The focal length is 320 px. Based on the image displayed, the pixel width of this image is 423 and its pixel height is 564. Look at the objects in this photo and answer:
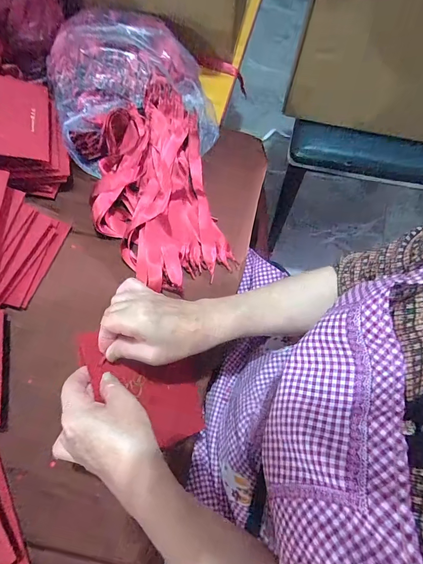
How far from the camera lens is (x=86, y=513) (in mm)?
359

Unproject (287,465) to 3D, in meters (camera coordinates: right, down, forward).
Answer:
(0.059, 0.146, 0.262)

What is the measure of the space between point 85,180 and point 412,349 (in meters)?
0.51

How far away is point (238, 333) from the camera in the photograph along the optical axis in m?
0.36

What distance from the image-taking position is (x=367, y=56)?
1.768 ft

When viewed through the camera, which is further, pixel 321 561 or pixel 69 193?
pixel 69 193

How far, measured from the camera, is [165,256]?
464mm

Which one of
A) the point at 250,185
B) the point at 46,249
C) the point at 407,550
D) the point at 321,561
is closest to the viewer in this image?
the point at 407,550

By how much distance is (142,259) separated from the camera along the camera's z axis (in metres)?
0.47

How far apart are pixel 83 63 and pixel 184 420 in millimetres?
550

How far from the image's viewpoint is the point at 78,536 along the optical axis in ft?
1.15

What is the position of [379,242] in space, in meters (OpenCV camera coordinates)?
(0.541, -0.127, 1.085)

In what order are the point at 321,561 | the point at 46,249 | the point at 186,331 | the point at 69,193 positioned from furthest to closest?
the point at 69,193, the point at 46,249, the point at 186,331, the point at 321,561

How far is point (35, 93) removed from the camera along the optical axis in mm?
493

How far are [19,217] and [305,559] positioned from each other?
0.48 metres

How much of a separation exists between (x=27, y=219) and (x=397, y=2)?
58.7 cm

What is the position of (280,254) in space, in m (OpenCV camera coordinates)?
(0.218, -0.089, 1.061)

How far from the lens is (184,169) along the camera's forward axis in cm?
52.2

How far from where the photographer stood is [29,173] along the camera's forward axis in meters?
0.48

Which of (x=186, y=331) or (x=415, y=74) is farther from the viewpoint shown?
(x=415, y=74)

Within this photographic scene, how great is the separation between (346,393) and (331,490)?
7.0cm

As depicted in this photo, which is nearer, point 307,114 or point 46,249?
point 46,249

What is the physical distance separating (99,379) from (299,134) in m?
0.60
